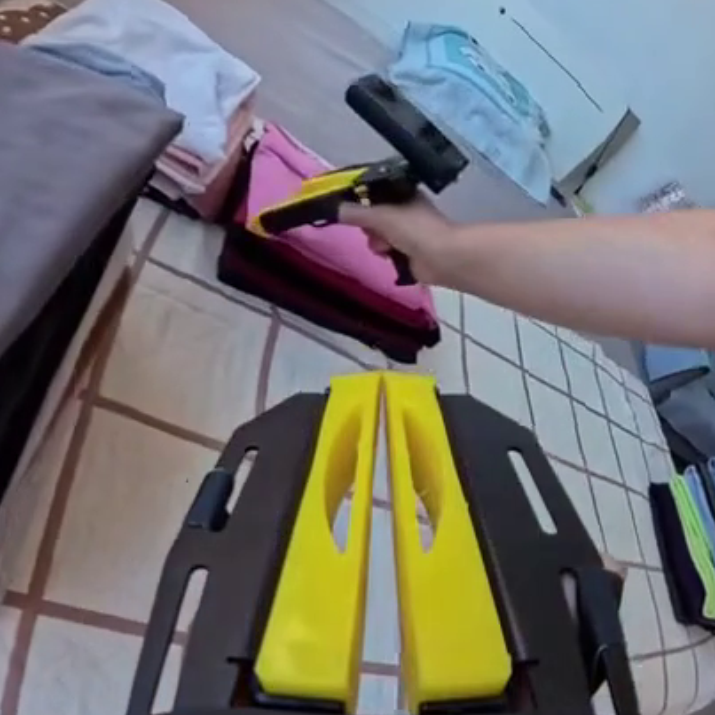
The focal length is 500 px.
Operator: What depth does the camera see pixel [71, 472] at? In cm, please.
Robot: Maybe 33.2 cm.
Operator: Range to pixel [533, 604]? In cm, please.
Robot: Estimated at 6.9 cm.
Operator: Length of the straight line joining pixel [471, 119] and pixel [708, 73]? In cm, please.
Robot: About 130.7 cm.
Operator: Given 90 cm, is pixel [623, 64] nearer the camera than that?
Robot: no
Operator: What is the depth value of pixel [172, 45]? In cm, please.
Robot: It's roughly 56.6 cm from the lens.
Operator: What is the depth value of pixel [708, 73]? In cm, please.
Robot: Depth: 178.8 cm.
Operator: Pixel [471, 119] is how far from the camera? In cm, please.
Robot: It's about 173.6 cm away.
